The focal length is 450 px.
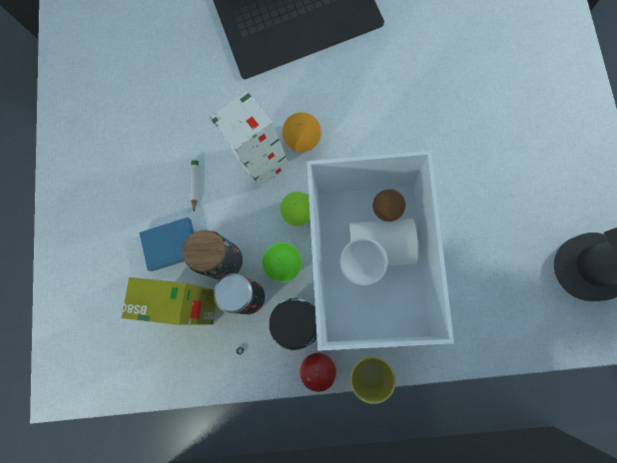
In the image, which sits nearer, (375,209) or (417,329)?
(375,209)

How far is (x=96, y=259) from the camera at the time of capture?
907mm

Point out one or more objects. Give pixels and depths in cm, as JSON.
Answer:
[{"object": "box", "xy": [252, 138], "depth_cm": 71.1}, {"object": "mug", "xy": [390, 238], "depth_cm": 75.3}, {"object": "jar", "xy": [212, 254], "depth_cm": 75.1}]

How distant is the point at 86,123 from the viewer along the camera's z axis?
97.3cm

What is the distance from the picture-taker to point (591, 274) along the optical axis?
0.746 m

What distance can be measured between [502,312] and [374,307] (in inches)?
9.13

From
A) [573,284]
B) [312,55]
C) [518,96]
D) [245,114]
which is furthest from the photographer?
[312,55]

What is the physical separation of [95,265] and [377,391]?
60.5 cm

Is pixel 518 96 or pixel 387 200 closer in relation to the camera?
pixel 387 200

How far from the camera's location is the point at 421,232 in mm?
818

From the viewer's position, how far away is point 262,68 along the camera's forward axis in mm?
946

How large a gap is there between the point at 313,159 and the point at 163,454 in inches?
45.08

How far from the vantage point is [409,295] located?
2.726ft

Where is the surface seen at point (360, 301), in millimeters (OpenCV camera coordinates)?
(99, 132, 837)

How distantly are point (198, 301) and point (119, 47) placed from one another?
2.071 ft

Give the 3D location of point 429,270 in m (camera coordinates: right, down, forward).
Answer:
(0.209, 0.068, 0.766)

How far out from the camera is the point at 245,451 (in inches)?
56.53

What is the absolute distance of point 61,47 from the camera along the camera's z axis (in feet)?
3.343
